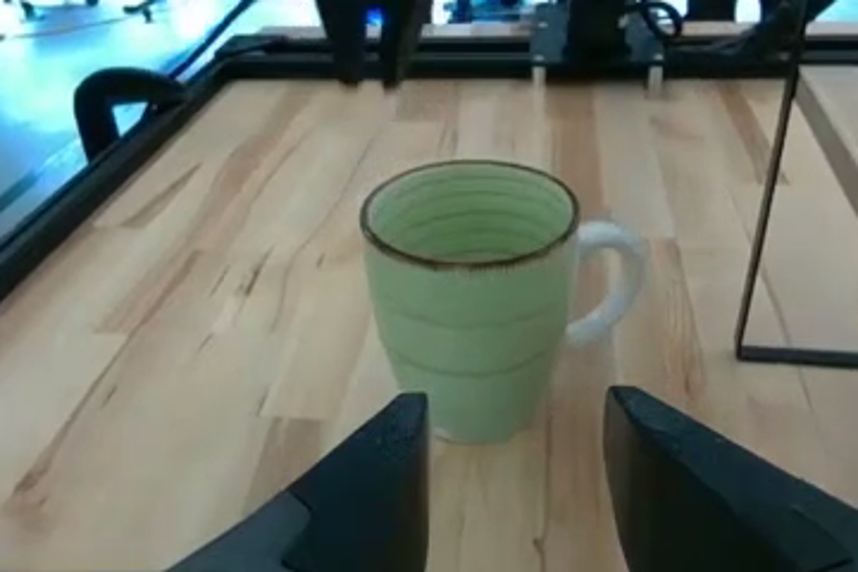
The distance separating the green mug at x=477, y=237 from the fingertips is 0.250 metres.
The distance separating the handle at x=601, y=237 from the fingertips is 0.248 metres.
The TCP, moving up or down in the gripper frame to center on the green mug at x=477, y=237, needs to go 0.044 metres down.
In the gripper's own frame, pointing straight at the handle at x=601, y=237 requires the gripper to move down.
